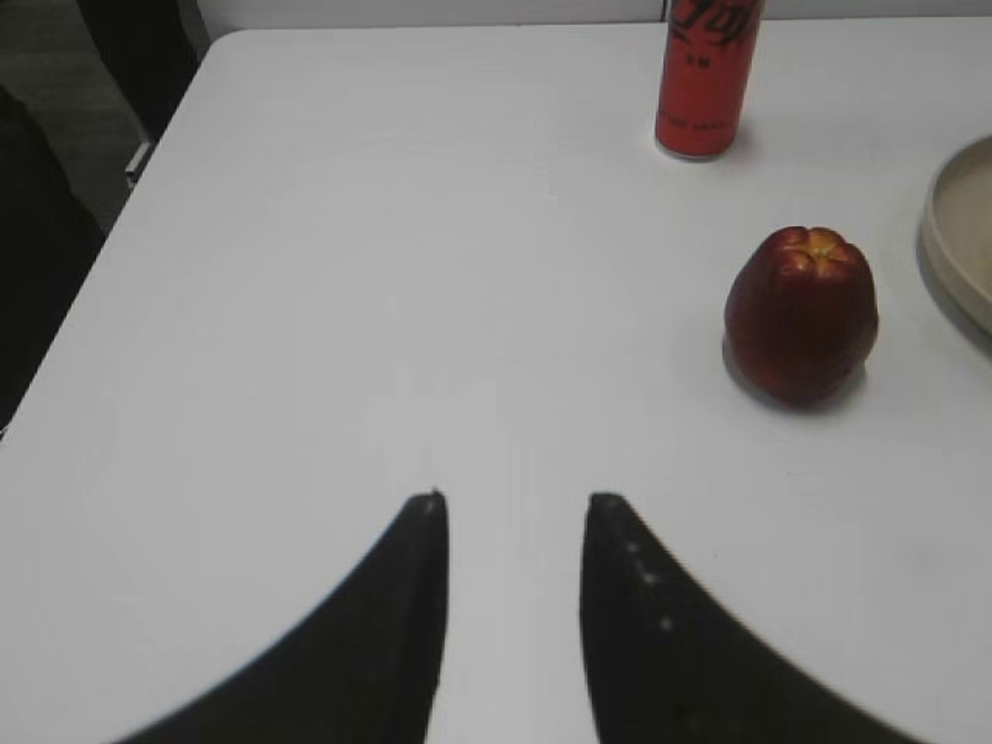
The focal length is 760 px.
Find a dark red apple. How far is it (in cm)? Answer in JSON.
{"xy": [802, 313], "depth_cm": 34.2}
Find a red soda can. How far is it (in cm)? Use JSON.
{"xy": [707, 73], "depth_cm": 46.5}
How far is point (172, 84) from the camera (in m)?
1.001
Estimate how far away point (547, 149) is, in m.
0.521
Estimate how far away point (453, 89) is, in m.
0.569
